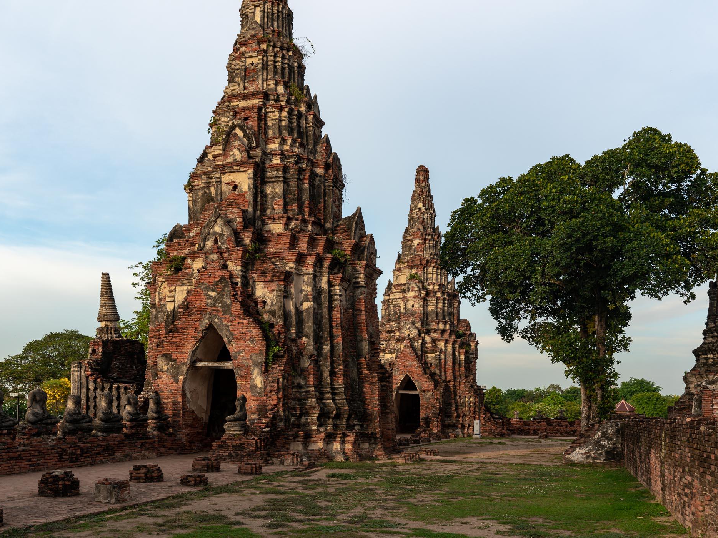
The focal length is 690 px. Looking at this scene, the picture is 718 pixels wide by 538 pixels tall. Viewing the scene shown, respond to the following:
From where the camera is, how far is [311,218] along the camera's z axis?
68.7 feet

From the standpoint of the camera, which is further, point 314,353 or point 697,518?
point 314,353

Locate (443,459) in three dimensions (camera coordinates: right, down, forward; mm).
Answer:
(2493, 5654, 20477)

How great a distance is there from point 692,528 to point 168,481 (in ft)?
28.6

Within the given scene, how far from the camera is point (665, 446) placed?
11.1 meters

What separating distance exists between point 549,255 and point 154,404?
13.7 meters

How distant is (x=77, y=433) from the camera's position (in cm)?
1542

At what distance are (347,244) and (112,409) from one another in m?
8.43

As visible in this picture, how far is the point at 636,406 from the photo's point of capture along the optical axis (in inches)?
2206

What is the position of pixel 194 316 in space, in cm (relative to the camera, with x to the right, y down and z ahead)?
(-448, 128, 1874)

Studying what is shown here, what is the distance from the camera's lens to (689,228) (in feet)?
75.0

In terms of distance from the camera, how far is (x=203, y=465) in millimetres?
14018

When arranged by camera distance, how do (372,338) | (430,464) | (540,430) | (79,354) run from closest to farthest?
1. (430,464)
2. (372,338)
3. (540,430)
4. (79,354)

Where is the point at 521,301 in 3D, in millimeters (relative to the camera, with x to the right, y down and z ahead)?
(6247, 1251, 26653)

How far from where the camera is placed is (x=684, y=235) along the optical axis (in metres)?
23.1

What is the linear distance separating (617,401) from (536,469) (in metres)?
8.79

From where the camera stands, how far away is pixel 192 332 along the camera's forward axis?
18709 mm

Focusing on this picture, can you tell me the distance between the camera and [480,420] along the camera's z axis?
3941cm

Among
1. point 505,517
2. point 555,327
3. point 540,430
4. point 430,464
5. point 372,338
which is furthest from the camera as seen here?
point 540,430

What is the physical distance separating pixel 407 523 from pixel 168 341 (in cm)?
1132

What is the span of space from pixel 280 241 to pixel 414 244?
74.6 feet

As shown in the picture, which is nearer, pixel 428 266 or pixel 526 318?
pixel 526 318

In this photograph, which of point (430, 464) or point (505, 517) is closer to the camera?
point (505, 517)
